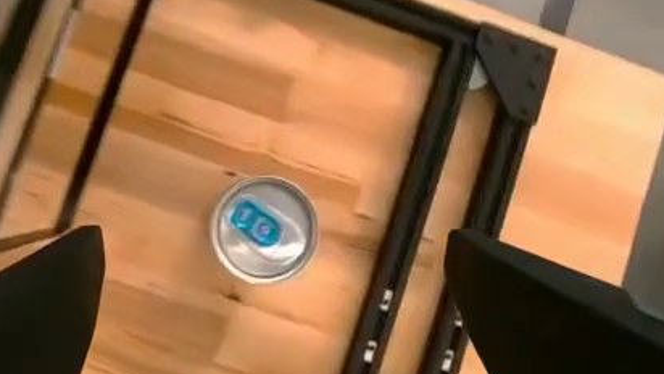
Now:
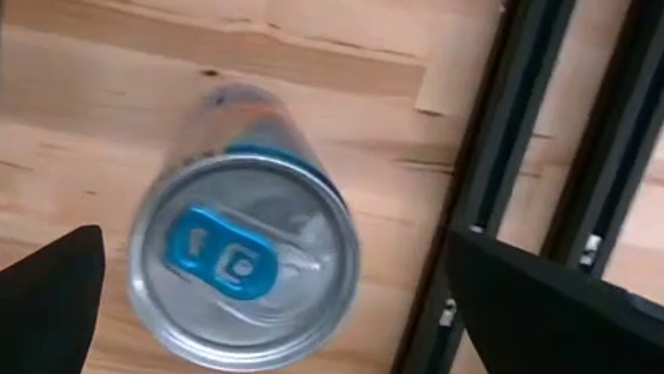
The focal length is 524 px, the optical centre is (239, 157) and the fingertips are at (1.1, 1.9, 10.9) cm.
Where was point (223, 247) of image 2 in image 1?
[258, 219]
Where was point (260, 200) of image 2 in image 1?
[279, 202]
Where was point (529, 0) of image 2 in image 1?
[420, 153]
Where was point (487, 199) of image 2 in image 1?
[396, 273]
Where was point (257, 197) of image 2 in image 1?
[277, 201]
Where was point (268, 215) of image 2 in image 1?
[281, 208]
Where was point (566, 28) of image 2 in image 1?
[441, 171]
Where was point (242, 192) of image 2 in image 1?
[271, 196]
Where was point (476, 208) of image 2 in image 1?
[388, 277]
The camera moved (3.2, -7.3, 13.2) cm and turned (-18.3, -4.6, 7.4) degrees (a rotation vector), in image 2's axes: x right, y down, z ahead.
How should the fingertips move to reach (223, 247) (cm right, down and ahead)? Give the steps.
Match in image 1: (258, 219)
Lens distortion: small
With the camera's turn undone = (258, 219) rotated by (18.3, 4.6, -7.4) degrees = (298, 44)
Disparity in y = 44 - 247 = -203 px
Pixels from centre = 44 - 157 = -113 px
Depth = (focal length * move down - pixels from centre * move ahead) / disparity = (524 * (-7.3) - (-113) * 13.2) / (-203) = (-3825.2 - (-1491.6)) / (-203) = -2333.6 / (-203) = 11.5 cm
Right of the camera = (x - centre x) * depth / focal length = (223 - 239) * 11.5 / 524 = -0.4 cm
Down from the camera = (y - centre y) * depth / focal length = (247 - 157) * 11.5 / 524 = 2.0 cm
From the fingertips = (right, down, depth) - fingertips = (-0.4, 2.0, 11.5) - (1.1, 1.9, 10.9) = (-1.5, 0.1, 0.6) cm
Is that point where the fingertips would close? yes
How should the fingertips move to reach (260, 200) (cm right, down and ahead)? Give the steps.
Match in image 1: (279, 202)
Lens distortion: small
With the camera's turn undone = (279, 202) rotated by (18.3, 4.6, -7.4) degrees = (318, 24)
Disparity in y = 24 - 200 = -176 px
Pixels from centre = 24 - 157 = -133 px
Depth = (focal length * move down - pixels from centre * move ahead) / disparity = (524 * (-7.3) - (-133) * 13.2) / (-176) = (-3825.2 - (-1755.6)) / (-176) = -2069.6 / (-176) = 11.8 cm
Right of the camera = (x - centre x) * depth / focal length = (260 - 239) * 11.8 / 524 = 0.5 cm
Down from the camera = (y - centre y) * depth / focal length = (200 - 157) * 11.8 / 524 = 1.0 cm
From the fingertips = (right, down, depth) - fingertips = (0.5, 1.0, 11.8) - (1.1, 1.9, 10.9) = (-0.6, -0.9, 0.9) cm
Is that point where the fingertips would close? maybe
